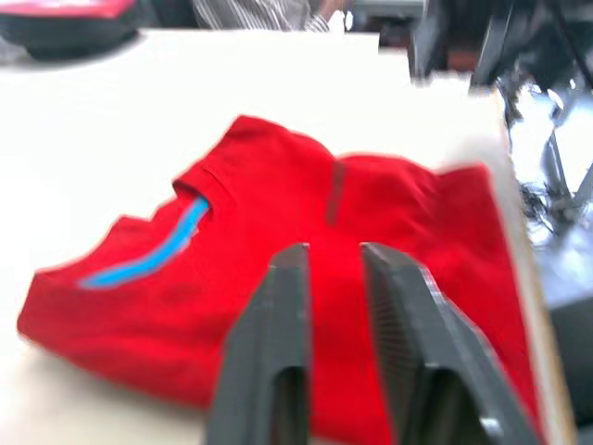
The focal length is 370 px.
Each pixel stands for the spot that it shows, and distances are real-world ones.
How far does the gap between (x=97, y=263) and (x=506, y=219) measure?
24.7cm

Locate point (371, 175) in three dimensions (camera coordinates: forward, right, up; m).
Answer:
(0.259, 0.053, 0.033)

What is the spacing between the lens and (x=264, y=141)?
0.290 meters

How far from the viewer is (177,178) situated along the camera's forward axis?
255 millimetres

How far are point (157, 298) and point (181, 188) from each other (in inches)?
4.06

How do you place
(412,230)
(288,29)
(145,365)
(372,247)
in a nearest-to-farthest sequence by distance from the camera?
(372,247)
(145,365)
(412,230)
(288,29)

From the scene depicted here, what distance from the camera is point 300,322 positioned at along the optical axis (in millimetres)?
63

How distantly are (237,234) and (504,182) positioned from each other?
7.92 inches

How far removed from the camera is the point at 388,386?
0.236 ft

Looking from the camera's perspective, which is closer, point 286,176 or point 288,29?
point 286,176

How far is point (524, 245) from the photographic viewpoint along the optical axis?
0.717 feet

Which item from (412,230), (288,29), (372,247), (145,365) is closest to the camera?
(372,247)

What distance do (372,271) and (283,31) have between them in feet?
3.313

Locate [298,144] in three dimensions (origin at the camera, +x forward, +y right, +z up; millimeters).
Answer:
(288, 2, 61)

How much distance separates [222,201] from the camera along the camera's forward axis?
0.771ft

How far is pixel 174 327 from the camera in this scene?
0.158 metres

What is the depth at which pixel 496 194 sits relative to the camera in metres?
0.259

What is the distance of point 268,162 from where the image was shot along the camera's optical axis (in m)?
0.278

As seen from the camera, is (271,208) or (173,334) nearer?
(173,334)

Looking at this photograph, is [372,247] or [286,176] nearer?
[372,247]

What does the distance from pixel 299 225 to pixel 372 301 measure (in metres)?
0.135

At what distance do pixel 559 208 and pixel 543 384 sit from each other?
1094 millimetres

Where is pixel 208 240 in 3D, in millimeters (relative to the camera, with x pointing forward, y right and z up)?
(212, -52, -11)
